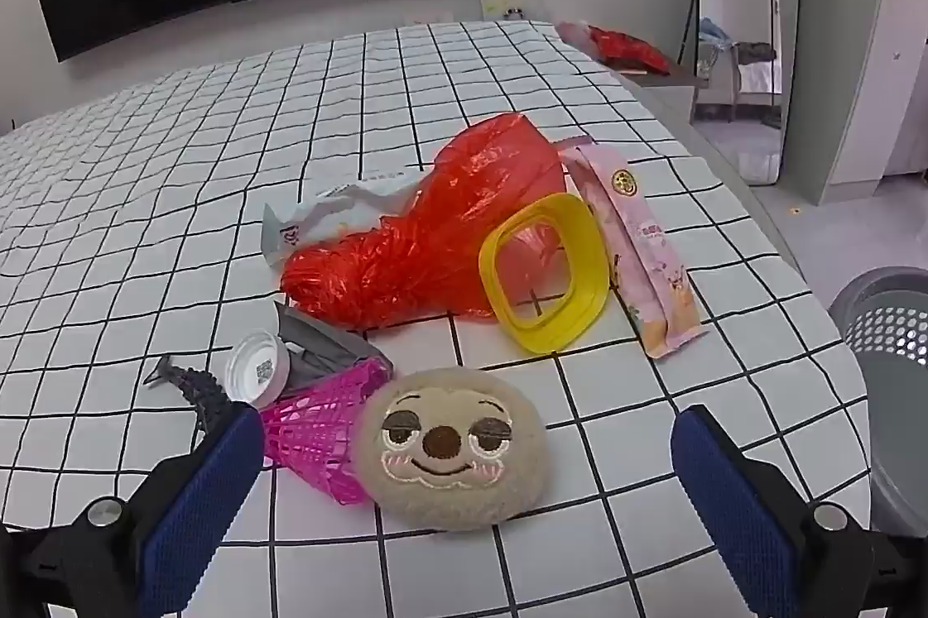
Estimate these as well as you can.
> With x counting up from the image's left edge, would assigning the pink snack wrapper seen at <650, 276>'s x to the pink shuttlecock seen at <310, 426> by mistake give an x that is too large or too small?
Too large.
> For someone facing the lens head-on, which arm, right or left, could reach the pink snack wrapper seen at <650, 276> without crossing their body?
Left.
